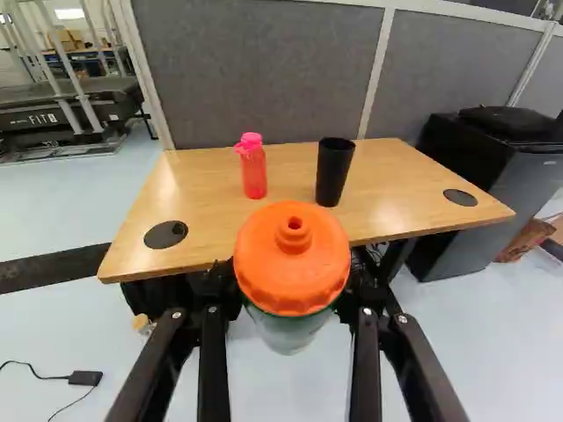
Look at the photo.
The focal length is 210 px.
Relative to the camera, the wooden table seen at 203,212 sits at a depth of 555mm.
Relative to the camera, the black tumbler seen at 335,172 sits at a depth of 512mm.
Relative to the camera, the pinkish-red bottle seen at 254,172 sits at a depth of 559mm.
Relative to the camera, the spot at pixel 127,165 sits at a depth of 2215mm.
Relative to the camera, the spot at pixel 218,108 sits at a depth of 812mm.
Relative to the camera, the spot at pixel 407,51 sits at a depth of 826mm.
